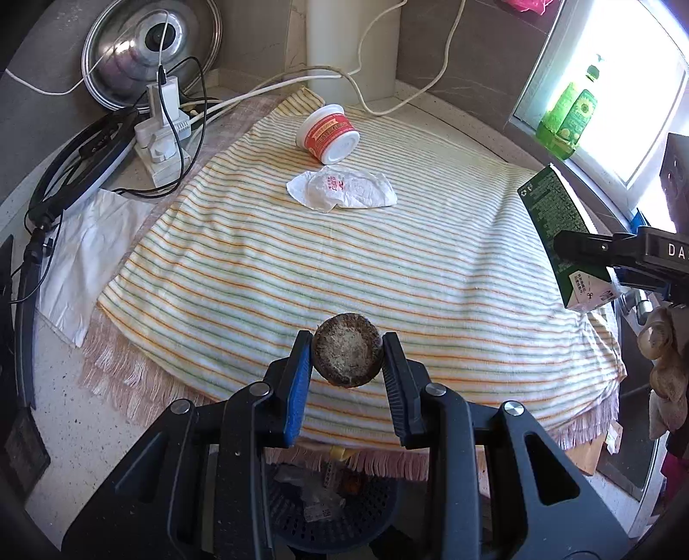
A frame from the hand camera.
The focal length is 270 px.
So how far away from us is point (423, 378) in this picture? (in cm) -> 8.4 centimeters
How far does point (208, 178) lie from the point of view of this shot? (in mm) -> 263 millimeters
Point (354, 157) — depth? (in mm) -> 332 millimeters
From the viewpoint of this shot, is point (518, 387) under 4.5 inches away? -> No
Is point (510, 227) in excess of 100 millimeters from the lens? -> Yes
